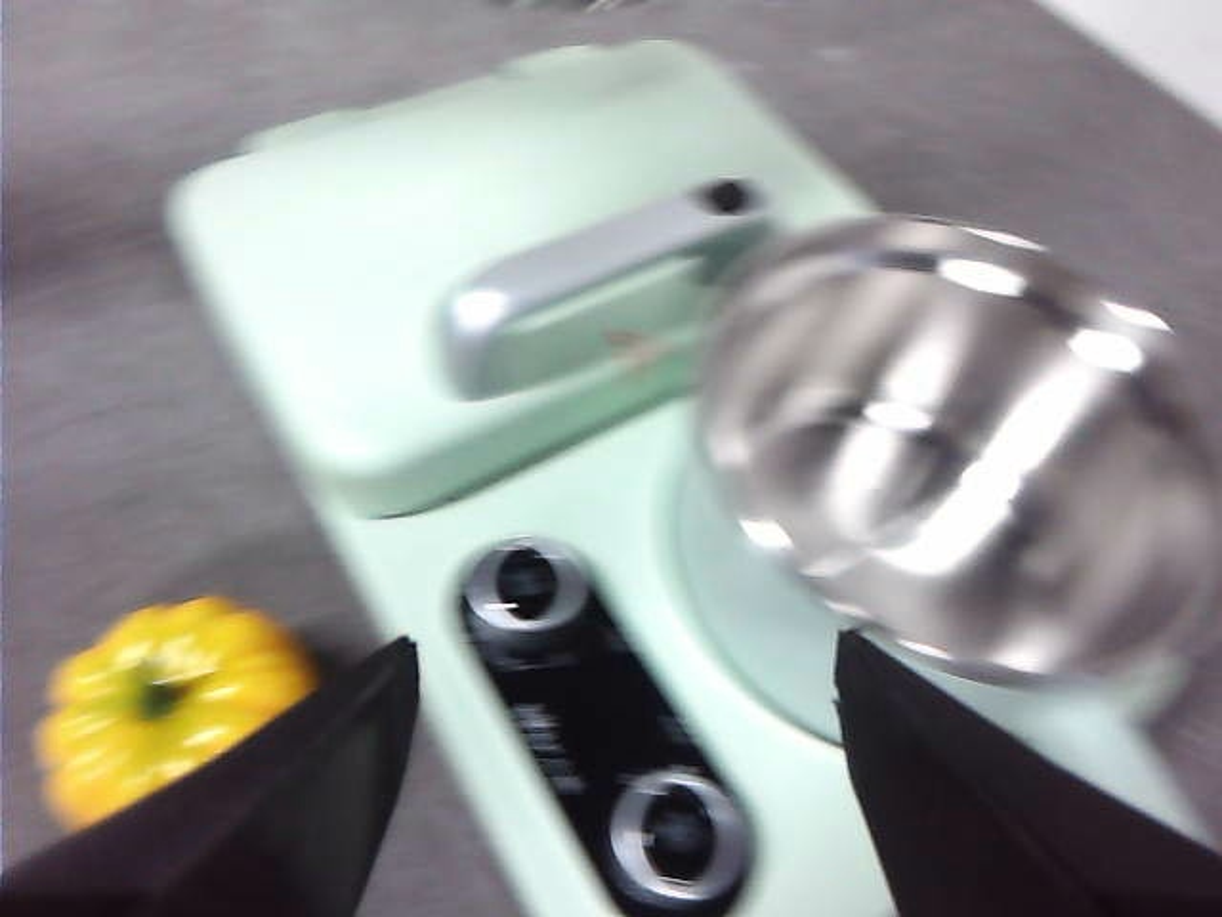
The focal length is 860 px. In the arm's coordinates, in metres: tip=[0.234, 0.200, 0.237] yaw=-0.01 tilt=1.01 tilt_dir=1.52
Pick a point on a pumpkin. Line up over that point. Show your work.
Pumpkin: at (161, 700)
Spot straight below the gripper: (583, 882)
Gap right in the picture ~ -0.133 m
Gap up in the picture ~ 0.049 m
Picture right, in the arm's axes = (cos(yaw), sin(yaw)) = (cos(-0.01), sin(-0.01)) = (1.000, -0.010)
Picture up, in the arm's axes = (-sin(yaw), cos(yaw)) = (0.010, 1.000)
Move = gap right * picture right + gap up * picture up = -0.133 * (1.000, -0.010) + 0.049 * (0.010, 1.000) = (-0.133, 0.050) m
Target = tip + move = (0.234, 0.200) + (-0.133, 0.050) = (0.101, 0.250) m
Distance to move = sqrt((-0.133)**2 + 0.050**2) = 0.142 m
Lined up already (within 0.02 m)? 0.142 >= 0.02, so no
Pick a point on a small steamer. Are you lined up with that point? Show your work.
Small steamer: at (955, 447)
Spot straight below the gripper: (583, 882)
Gap right in the picture ~ 0.118 m
Gap up in the picture ~ 0.127 m
Picture right, in the arm's axes = (cos(yaw), sin(yaw)) = (cos(-0.01), sin(-0.01)) = (1.000, -0.010)
Picture up, in the arm's axes = (-sin(yaw), cos(yaw)) = (0.010, 1.000)
Move = gap right * picture right + gap up * picture up = 0.118 * (1.000, -0.010) + 0.127 * (0.010, 1.000) = (0.119, 0.126) m
Target = tip + move = (0.234, 0.200) + (0.119, 0.126) = (0.353, 0.326) m
Distance to move = sqrt(0.119**2 + 0.126**2) = 0.173 m
Lined up (within 0.02 m)? 0.173 >= 0.02, so no
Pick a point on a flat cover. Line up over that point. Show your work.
Flat cover: at (400, 249)
Spot straight below the gripper: (583, 882)
Gap right in the picture ~ -0.081 m
Gap up in the picture ~ 0.209 m
Picture right, in the arm's axes = (cos(yaw), sin(yaw)) = (cos(-0.01), sin(-0.01)) = (1.000, -0.010)
Picture up, in the arm's axes = (-sin(yaw), cos(yaw)) = (0.010, 1.000)
Move = gap right * picture right + gap up * picture up = -0.081 * (1.000, -0.010) + 0.209 * (0.010, 1.000) = (-0.079, 0.210) m
Target = tip + move = (0.234, 0.200) + (-0.079, 0.210) = (0.155, 0.410) m
Distance to move = sqrt((-0.079)**2 + 0.210**2) = 0.224 m
Lined up already (within 0.02 m)? 0.224 >= 0.02, so no
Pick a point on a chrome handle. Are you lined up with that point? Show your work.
Chrome handle: at (587, 255)
Spot straight below the gripper: (583, 882)
Gap right in the picture ~ -0.010 m
Gap up in the picture ~ 0.175 m
Picture right, in the arm's axes = (cos(yaw), sin(yaw)) = (cos(-0.01), sin(-0.01)) = (1.000, -0.010)
Picture up, in the arm's axes = (-sin(yaw), cos(yaw)) = (0.010, 1.000)
Move = gap right * picture right + gap up * picture up = -0.010 * (1.000, -0.010) + 0.175 * (0.010, 1.000) = (-0.008, 0.175) m
Target = tip + move = (0.234, 0.200) + (-0.008, 0.175) = (0.226, 0.375) m
Distance to move = sqrt((-0.008)**2 + 0.175**2) = 0.175 m
Lined up (within 0.02 m)? 0.175 >= 0.02, so no
